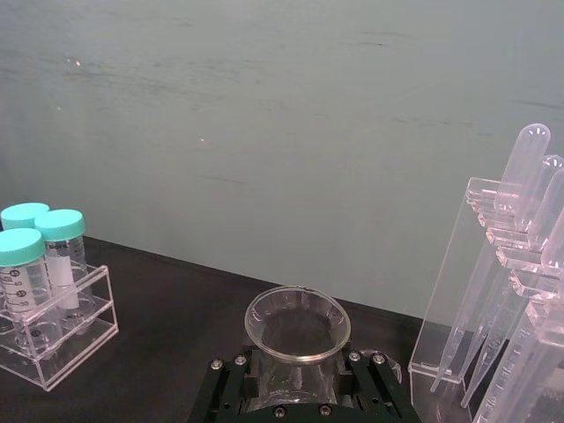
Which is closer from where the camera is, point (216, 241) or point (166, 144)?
point (166, 144)

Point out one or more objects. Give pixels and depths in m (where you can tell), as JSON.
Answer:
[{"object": "rack", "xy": [53, 305], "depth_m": 0.261}, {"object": "pipette stand", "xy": [480, 291]}]

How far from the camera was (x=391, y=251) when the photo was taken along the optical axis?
75.8 cm

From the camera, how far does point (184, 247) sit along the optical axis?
0.925m

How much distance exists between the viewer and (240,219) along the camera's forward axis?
2.746ft

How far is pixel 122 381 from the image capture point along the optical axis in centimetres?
28.6

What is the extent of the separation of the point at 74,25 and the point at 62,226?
0.707 metres

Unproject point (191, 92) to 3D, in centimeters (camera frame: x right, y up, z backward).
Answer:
(-19.0, 25.7, -73.8)

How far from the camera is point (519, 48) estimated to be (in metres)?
0.539

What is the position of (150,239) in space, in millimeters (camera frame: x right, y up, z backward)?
(-357, -74, -949)

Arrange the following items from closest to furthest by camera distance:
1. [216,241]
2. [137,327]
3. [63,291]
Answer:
[63,291]
[137,327]
[216,241]

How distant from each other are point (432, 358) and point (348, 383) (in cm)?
22.1

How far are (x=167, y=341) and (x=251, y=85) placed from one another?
526 millimetres

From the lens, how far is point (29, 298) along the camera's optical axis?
25.4cm

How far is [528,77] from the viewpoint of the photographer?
1.801ft

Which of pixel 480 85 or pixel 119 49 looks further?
pixel 119 49

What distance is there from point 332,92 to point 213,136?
0.276 meters

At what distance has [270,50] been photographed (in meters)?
0.654
